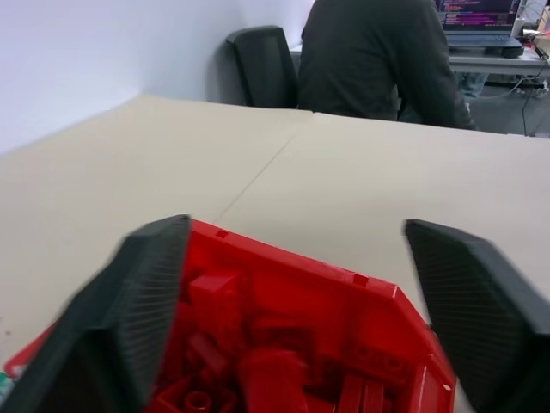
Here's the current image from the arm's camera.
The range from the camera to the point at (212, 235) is 22 cm.
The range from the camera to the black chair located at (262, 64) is 103 cm.
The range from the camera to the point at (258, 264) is 20 cm.
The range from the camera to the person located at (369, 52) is 80 cm.
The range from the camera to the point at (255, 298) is 22 cm.
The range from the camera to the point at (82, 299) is 6 cm.
